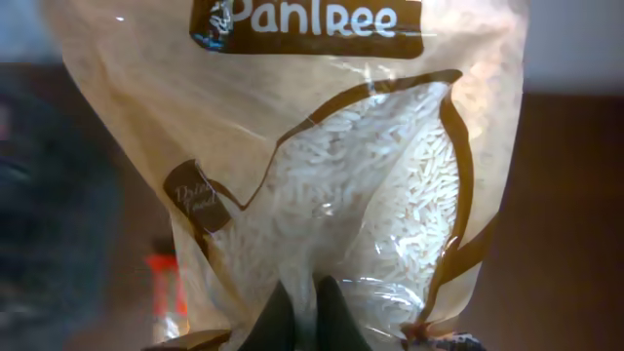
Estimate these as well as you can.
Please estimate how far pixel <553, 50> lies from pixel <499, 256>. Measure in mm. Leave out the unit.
235
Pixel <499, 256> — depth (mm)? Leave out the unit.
359
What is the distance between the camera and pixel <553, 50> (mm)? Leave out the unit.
340
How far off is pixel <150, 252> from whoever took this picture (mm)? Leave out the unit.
374
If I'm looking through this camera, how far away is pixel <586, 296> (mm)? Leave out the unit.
344
